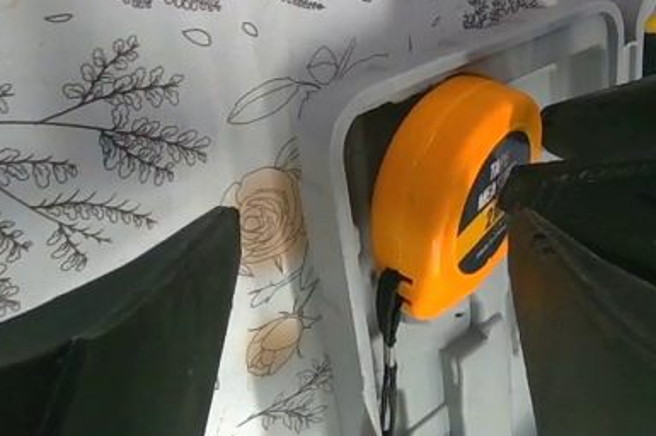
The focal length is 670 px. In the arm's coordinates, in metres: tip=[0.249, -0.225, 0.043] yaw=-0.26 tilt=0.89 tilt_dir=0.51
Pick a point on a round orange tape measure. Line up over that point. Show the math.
Round orange tape measure: at (472, 130)
Spot straight below the gripper: (342, 209)
Error right in the image ≈ 0.028 m
Error up in the image ≈ 0.018 m
Image right, in the arm's axes = (cos(yaw), sin(yaw)) = (cos(-0.26), sin(-0.26)) = (0.966, -0.257)
Image up, in the arm's axes = (-sin(yaw), cos(yaw)) = (0.257, 0.966)
Move = error right · image right + error up · image up = 0.028 · (0.966, -0.257) + 0.018 · (0.257, 0.966) = (0.032, 0.010) m
Goal = tip + move = (0.249, -0.225) + (0.032, 0.010) = (0.281, -0.215) m
Length of the move = √(0.032² + 0.010²) = 0.034 m
Lined up before moving (within 0.02 m)? 0.034 ≥ 0.02, so no
